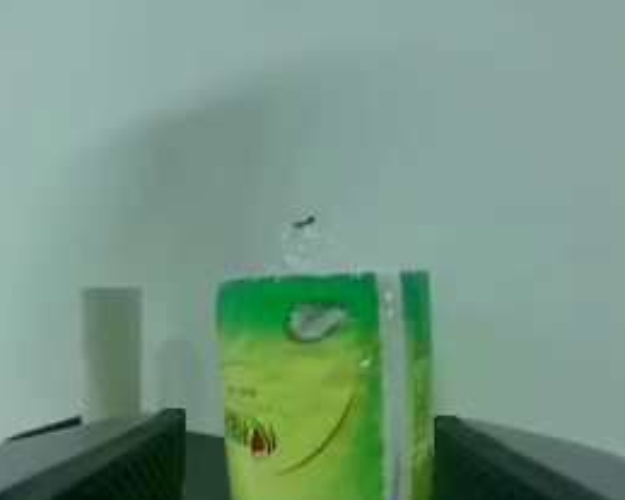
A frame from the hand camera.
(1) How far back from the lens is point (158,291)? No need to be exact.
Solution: 0.26 meters
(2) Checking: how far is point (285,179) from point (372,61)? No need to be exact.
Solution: 0.10 meters
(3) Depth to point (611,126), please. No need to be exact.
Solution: 0.17 meters
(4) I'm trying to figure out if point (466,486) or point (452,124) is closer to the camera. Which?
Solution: point (466,486)
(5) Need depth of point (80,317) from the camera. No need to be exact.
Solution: 0.19 meters
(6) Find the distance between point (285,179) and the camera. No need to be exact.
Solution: 0.23 meters
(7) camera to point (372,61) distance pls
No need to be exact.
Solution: 0.22 meters
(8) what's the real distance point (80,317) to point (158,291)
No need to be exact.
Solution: 0.07 meters
